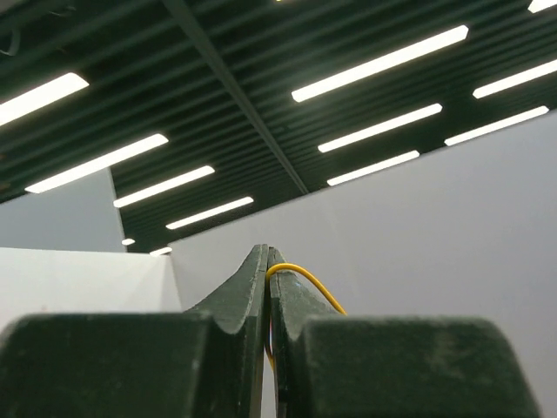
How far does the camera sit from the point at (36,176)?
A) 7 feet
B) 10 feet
A)
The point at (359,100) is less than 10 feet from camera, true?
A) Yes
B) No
A)
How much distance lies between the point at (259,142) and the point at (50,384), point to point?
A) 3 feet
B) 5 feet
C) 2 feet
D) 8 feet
D)
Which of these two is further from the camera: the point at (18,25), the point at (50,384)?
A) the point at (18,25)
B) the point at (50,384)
A)
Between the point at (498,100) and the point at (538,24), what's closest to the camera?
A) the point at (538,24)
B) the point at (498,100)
A)
